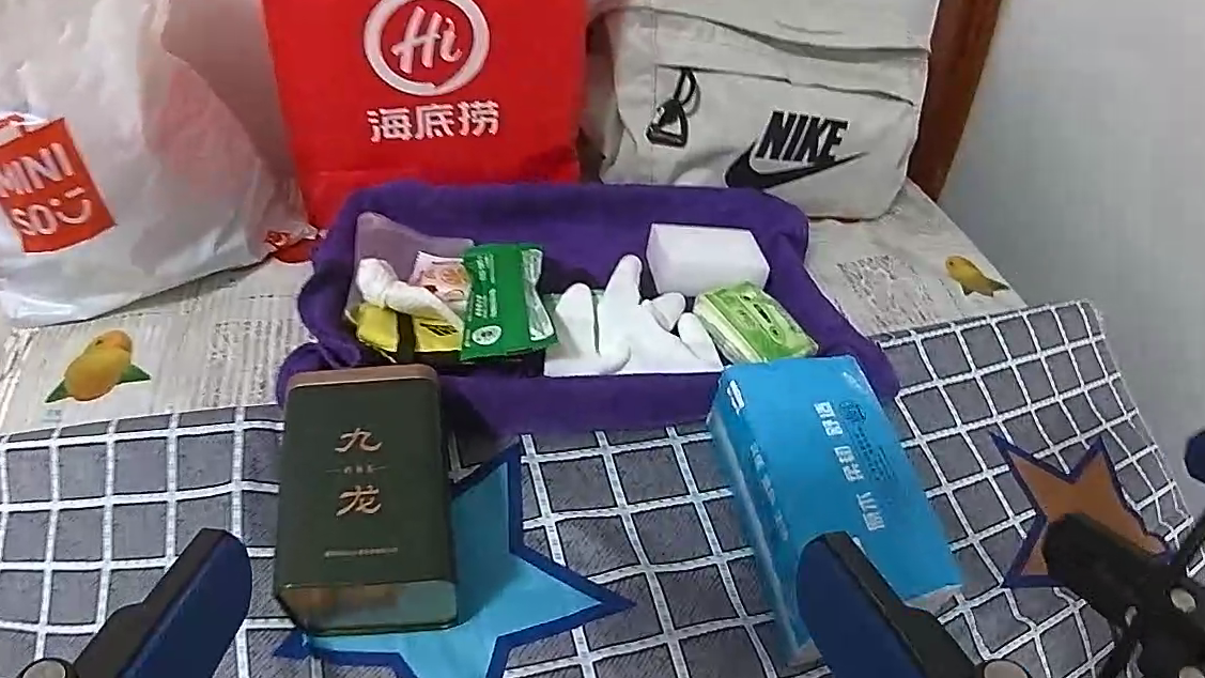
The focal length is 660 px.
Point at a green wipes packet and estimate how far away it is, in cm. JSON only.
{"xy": [504, 302], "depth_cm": 39.8}
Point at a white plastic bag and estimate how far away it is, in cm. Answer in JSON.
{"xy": [55, 88], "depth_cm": 29.5}
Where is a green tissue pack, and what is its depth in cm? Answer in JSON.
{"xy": [755, 323], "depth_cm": 40.0}
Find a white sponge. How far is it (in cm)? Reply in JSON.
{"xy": [707, 253], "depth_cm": 45.0}
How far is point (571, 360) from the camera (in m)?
0.39
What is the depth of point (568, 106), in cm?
46.8
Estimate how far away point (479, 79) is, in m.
0.44
